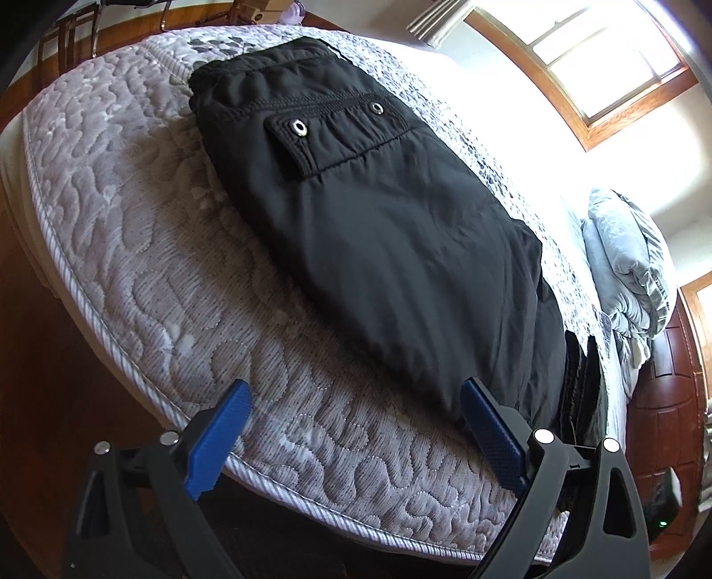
At what distance from the camera does pixel (374, 398) appear? Tell me briefly.

Pixel (374, 398) sits about 15.7 centimeters away.

Less than 3.3 centimeters between the lens and pixel (496, 446)? True or false?

False

dist pixel (190, 302) to pixel (540, 194)? Tell me briefly.

107.2 centimeters

How far from the camera would you say pixel (385, 264) is? Tell me briefly.

Close to 14.4 centimeters.

What is the distance between the camera and pixel (540, 194)? Tell me briefly.

About 76.8 centimeters.

Guess how far pixel (563, 405) is from the lens. Tell me briefly.

I'd estimate 24.2 centimeters.

